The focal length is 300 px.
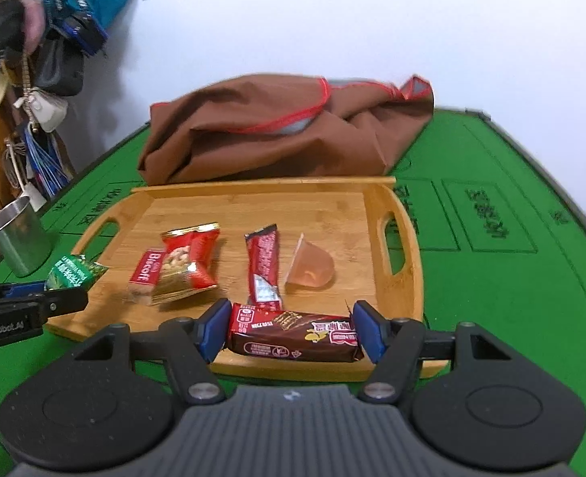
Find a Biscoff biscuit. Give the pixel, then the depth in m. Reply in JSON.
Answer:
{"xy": [145, 273], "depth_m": 0.278}

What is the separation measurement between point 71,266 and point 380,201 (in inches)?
12.29

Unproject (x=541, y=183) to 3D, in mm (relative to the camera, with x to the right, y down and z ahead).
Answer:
(430, -91, 382)

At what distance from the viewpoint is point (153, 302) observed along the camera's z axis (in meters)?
0.241

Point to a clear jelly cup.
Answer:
(310,265)

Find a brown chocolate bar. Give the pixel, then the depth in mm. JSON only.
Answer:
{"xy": [293, 334], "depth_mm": 124}

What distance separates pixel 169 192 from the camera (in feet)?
1.315

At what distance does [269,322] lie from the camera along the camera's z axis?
0.419 feet

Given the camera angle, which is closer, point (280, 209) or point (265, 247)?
point (265, 247)

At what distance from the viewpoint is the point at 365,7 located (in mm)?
570

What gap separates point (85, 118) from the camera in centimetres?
87.7

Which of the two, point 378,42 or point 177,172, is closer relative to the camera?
point 177,172

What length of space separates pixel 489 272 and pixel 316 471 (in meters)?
0.299

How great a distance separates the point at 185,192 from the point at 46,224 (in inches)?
12.35

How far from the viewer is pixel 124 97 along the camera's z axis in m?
0.816

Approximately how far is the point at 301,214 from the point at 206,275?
14.3 centimetres

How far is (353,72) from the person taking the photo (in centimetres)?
69.1

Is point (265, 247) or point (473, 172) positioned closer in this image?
point (265, 247)

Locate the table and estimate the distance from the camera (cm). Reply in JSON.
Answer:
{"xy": [518, 297], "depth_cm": 23.0}

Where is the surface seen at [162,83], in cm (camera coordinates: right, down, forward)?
(-40.2, -47.4, 77.7)

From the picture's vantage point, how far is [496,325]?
0.213m
